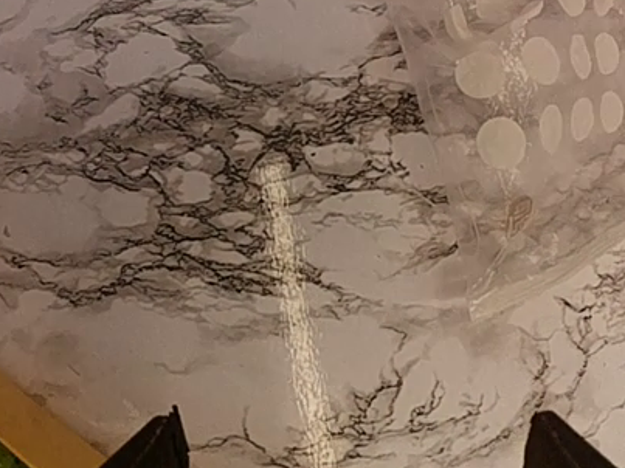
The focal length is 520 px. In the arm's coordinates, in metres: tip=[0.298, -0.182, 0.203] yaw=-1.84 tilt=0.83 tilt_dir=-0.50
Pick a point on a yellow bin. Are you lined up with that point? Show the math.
Yellow bin: at (6, 411)
Spot straight below the gripper: (272, 397)
Error right in the image ≈ -0.122 m
Error up in the image ≈ -0.013 m
Image right, in the arm's axes = (cos(yaw), sin(yaw)) = (cos(-1.84), sin(-1.84)) = (-0.266, -0.964)
Image up, in the arm's axes = (-sin(yaw), cos(yaw)) = (0.964, -0.266)
Move = error right × image right + error up × image up = -0.122 × (-0.266, -0.964) + (-0.013) × (0.964, -0.266) = (0.020, 0.121) m
Target = tip + move = (0.298, -0.182) + (0.020, 0.121) = (0.318, -0.061) m
Distance to move = √(0.020² + 0.121²) = 0.123 m
Lined up (within 0.02 m)? 0.123 ≥ 0.02, so no
